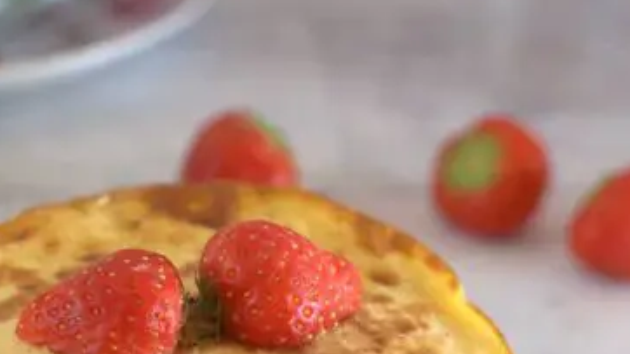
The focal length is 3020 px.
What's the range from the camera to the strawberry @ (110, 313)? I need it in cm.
It's roughly 62.5cm from the lens.
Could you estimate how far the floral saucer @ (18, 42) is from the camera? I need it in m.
That's 0.892m.
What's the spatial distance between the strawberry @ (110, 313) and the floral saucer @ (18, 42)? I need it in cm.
About 27.8cm.
